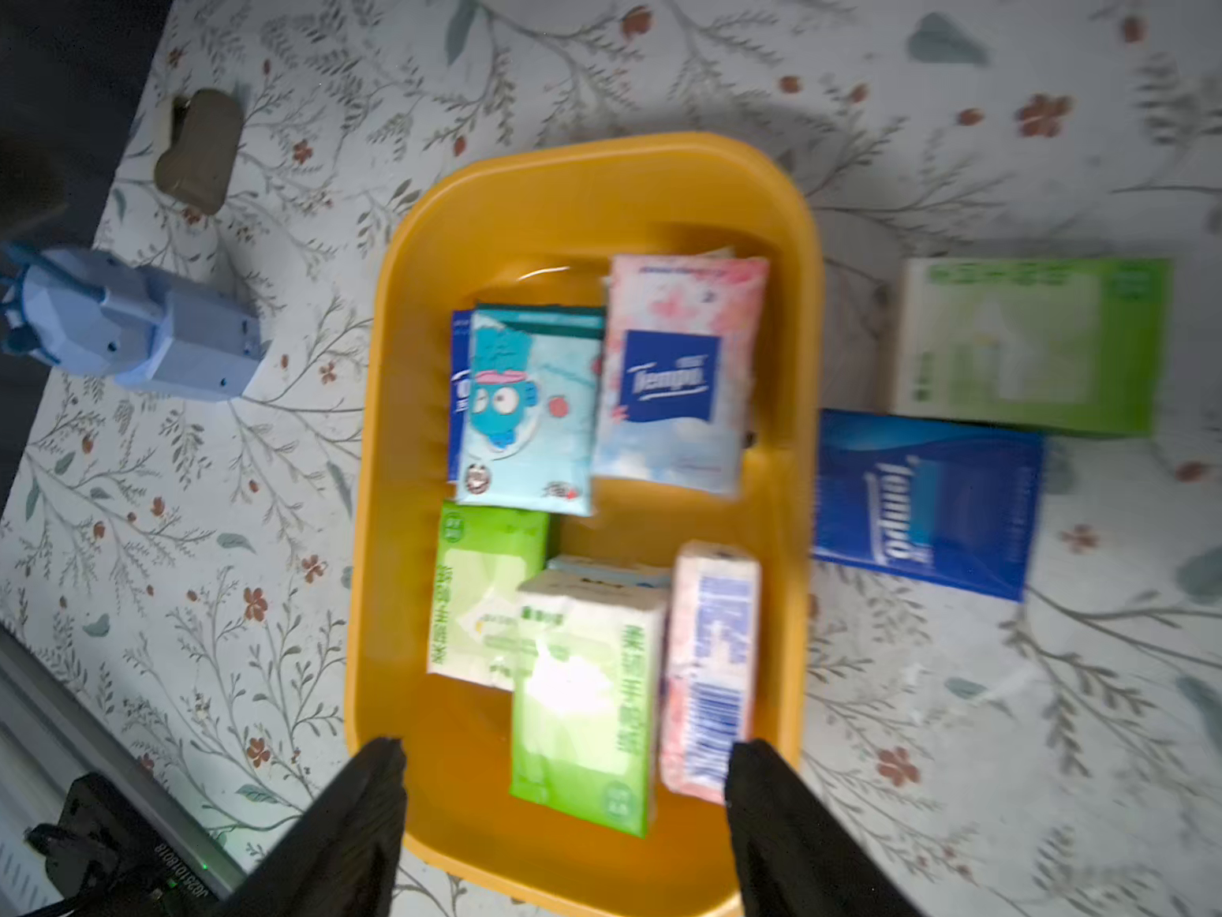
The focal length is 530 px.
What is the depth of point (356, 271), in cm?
29.2
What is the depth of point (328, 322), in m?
0.297
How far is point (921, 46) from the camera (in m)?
0.213
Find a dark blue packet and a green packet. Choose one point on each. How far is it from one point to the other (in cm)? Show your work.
Dark blue packet: at (920, 501), depth ≈ 18.2 cm
Green packet: at (1026, 344), depth ≈ 17.5 cm
Difference in the image plane ≈ 5.8 cm
Depth difference = 18.2 - 17.5 = 0.7 cm
Total distance = √(difference in the image plane² + depth difference²) = √(5.8² + 0.7²) = 5.8 cm
